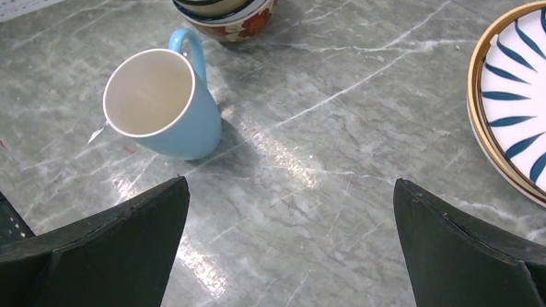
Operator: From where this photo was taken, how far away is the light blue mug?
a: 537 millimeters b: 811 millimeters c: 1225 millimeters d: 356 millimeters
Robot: d
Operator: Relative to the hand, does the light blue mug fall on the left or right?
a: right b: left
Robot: b
